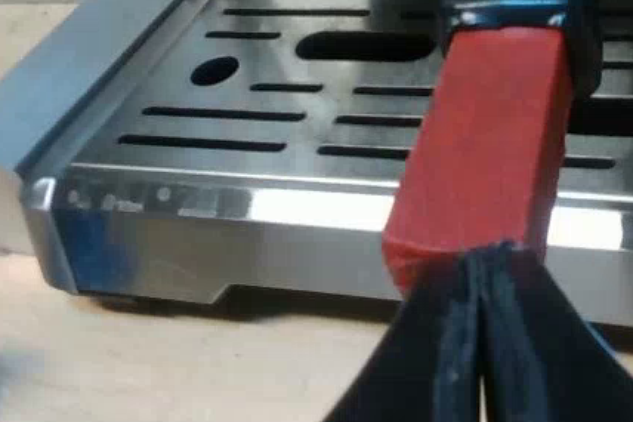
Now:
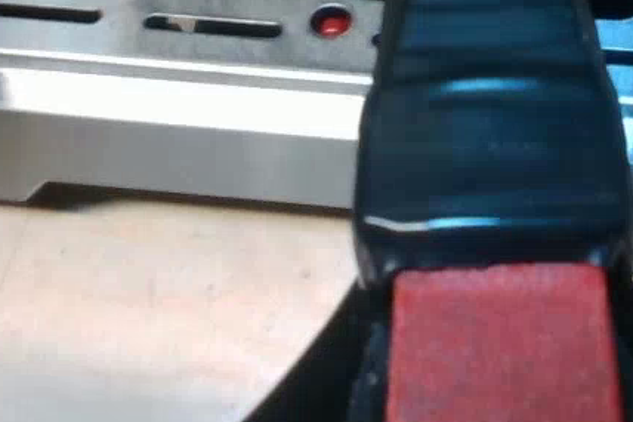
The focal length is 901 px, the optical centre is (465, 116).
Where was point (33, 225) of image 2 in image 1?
[217, 333]
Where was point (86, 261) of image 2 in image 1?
[255, 361]
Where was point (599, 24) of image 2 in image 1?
out of view
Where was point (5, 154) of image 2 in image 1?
[201, 259]
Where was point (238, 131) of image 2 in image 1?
[380, 232]
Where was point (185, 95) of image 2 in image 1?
[341, 203]
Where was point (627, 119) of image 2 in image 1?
out of view
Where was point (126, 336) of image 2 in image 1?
out of view
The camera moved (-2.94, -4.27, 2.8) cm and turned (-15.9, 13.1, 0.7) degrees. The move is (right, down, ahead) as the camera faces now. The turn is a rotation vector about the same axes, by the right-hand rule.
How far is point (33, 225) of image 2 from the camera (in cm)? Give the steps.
In image 1: (217, 333)
Lens distortion: small
Corrected for the turn = (217, 333) rotated by (15.9, -13.1, -0.7) degrees = (-12, 91)
Parallax in y = 91 - 225 = -134 px
Pixels from centre = 91 - 116 = -25 px
Depth = (focal length * move down - pixels from centre * move ahead) / parallax = (901 * (-4.27) - (-25) * 2.8) / (-134) = (-3847.27 - (-70)) / (-134) = -3777.27 / (-134) = 28.2 cm
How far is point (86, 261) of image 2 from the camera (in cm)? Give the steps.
In image 1: (255, 361)
Lens distortion: small
Corrected for the turn = (255, 361) rotated by (15.9, -13.1, -0.7) degrees = (35, 117)
Parallax in y = 117 - 261 = -144 px
Pixels from centre = 117 - 116 = 1 px
Depth = (focal length * move down - pixels from centre * move ahead) / parallax = (901 * (-4.27) - 1 * 2.8) / (-144) = (-3847.27 - 2.8) / (-144) = -3850.07 / (-144) = 26.7 cm
